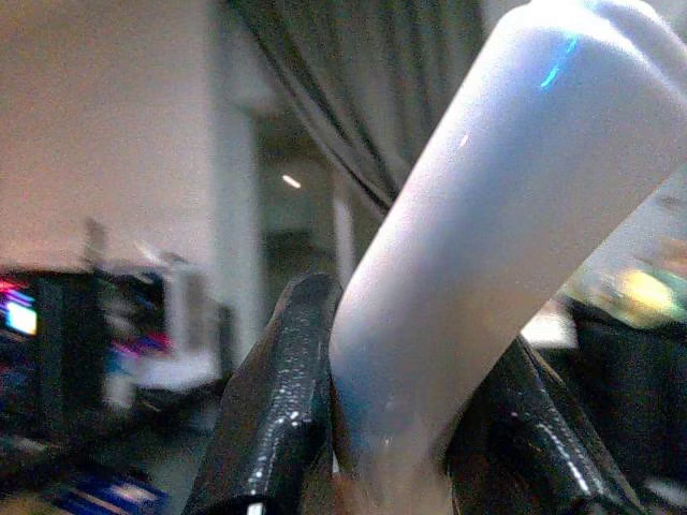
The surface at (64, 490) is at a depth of 88.6 centimetres.
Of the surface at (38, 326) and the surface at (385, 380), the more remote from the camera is the surface at (38, 326).
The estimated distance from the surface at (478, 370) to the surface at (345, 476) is 2.7 centimetres.
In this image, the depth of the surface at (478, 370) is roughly 6.1 centimetres.
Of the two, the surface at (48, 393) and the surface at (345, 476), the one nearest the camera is the surface at (345, 476).
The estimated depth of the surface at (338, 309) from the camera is 7.0 centimetres.
